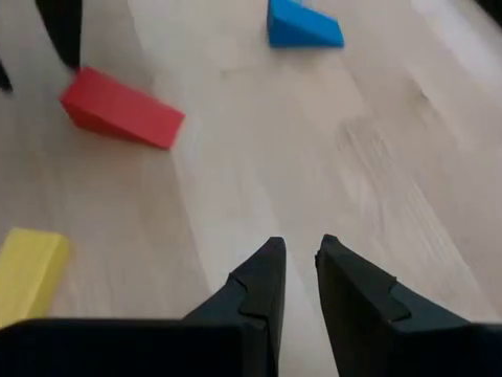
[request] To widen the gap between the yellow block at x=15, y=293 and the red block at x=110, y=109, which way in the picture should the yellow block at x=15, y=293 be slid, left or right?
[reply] left
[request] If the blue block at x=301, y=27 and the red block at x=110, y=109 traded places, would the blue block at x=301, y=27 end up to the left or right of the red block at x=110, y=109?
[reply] left
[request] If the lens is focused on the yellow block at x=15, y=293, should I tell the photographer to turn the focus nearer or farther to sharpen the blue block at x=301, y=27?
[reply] farther
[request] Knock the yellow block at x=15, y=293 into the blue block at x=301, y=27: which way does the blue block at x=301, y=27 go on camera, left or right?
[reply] right
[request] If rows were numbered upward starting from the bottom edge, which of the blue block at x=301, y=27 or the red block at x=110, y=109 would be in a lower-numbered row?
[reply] the red block
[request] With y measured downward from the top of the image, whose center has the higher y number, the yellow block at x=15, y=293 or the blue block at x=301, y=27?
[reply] the yellow block
